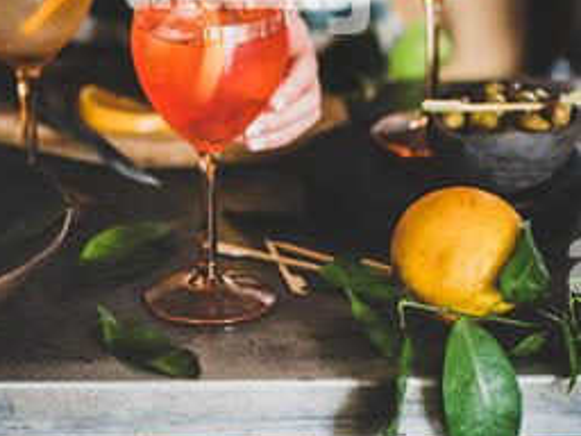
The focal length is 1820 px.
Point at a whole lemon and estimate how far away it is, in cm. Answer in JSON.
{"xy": [457, 248], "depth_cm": 101.1}
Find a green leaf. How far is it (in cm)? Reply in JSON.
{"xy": [480, 400], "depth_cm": 95.7}
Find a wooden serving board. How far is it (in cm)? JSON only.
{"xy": [141, 148], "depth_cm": 126.2}
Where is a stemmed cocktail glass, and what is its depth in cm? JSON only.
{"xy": [209, 110], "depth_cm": 104.8}
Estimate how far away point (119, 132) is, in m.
1.281
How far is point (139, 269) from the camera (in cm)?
109.4
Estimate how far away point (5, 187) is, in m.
1.128
